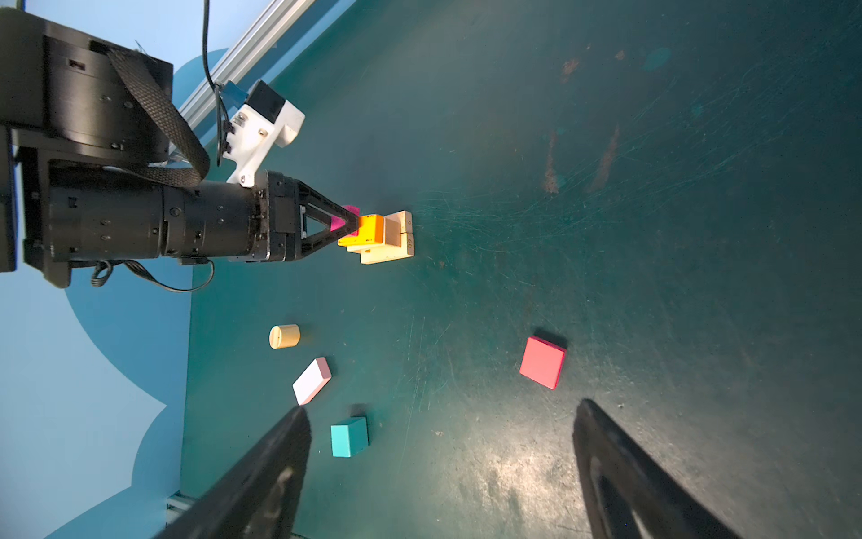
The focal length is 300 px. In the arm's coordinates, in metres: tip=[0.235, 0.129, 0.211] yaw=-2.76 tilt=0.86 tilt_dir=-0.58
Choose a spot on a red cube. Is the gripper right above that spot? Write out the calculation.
Red cube: at (543, 354)
Spot straight below the gripper: (558, 354)
Gap right in the picture ≈ -0.011 m
Gap up in the picture ≈ -0.001 m
Picture right, in the arm's axes = (cos(yaw), sin(yaw)) = (cos(-2.76), sin(-2.76)) = (-0.928, -0.372)
Picture up, in the arm's axes = (-sin(yaw), cos(yaw)) = (0.372, -0.928)
Move = gap right · picture right + gap up · picture up = -0.011 · (-0.928, -0.372) + (-0.001) · (0.372, -0.928) = (0.010, 0.005) m
New position = tip + move = (0.235, 0.129) + (0.010, 0.005) = (0.245, 0.134) m
Length of the move = √(0.010² + 0.005²) = 0.011 m
Lined up (within 0.02 m)? 0.011 < 0.02, so yes
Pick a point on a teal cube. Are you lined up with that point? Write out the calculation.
Teal cube: at (348, 431)
Spot straight below the gripper: (558, 354)
Gap right in the picture ≈ -0.229 m
Gap up in the picture ≈ -0.089 m
Picture right, in the arm's axes = (cos(yaw), sin(yaw)) = (cos(-2.76), sin(-2.76)) = (-0.928, -0.372)
Picture up, in the arm's axes = (-sin(yaw), cos(yaw)) = (0.372, -0.928)
Move = gap right · picture right + gap up · picture up = -0.229 · (-0.928, -0.372) + (-0.089) · (0.372, -0.928) = (0.179, 0.168) m
New position = tip + move = (0.235, 0.129) + (0.179, 0.168) = (0.414, 0.297) m
Length of the move = √(0.179² + 0.168²) = 0.245 m
Lined up (within 0.02 m)? 0.245 ≥ 0.02, so no
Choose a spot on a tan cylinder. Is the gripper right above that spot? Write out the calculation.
Tan cylinder: at (285, 333)
Spot straight below the gripper: (558, 354)
Gap right in the picture ≈ -0.370 m
Gap up in the picture ≈ 0.006 m
Picture right, in the arm's axes = (cos(yaw), sin(yaw)) = (cos(-2.76), sin(-2.76)) = (-0.928, -0.372)
Picture up, in the arm's axes = (-sin(yaw), cos(yaw)) = (0.372, -0.928)
Move = gap right · picture right + gap up · picture up = -0.370 · (-0.928, -0.372) + 0.006 · (0.372, -0.928) = (0.346, 0.132) m
New position = tip + move = (0.235, 0.129) + (0.346, 0.132) = (0.581, 0.261) m
Length of the move = √(0.346² + 0.132²) = 0.370 m
Lined up (within 0.02 m)? 0.370 ≥ 0.02, so no
